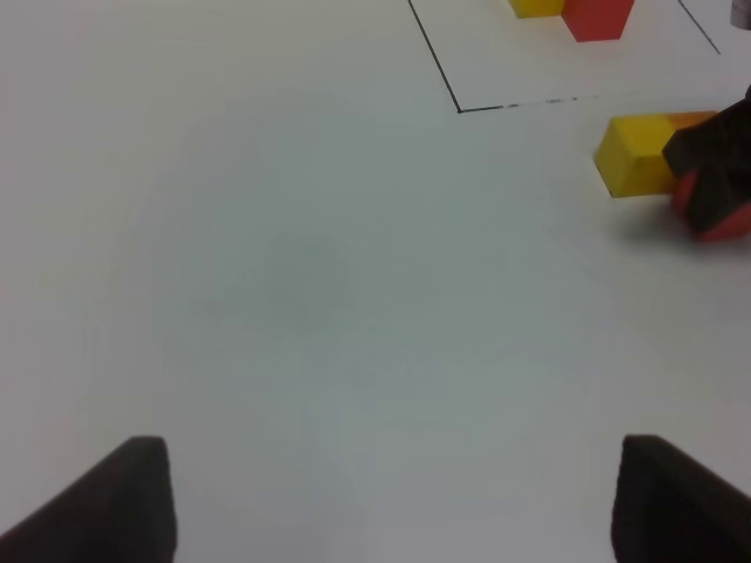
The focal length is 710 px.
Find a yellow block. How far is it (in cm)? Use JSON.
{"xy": [629, 161], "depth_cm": 46.6}
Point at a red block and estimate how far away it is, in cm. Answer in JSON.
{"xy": [593, 20], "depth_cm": 57.7}
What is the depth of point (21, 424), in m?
0.375
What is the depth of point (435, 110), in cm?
53.1
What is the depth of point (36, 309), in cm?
41.7
